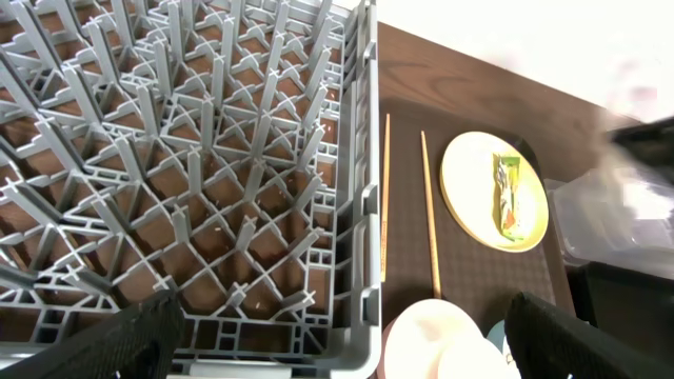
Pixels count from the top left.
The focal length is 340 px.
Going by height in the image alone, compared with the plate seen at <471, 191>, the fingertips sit lower.
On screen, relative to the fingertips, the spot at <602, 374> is lower.
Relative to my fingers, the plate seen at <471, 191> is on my right.
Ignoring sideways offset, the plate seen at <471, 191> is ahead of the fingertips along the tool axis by 0.37 m.
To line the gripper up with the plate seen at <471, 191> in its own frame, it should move 0.19 m to the right and 0.14 m down.
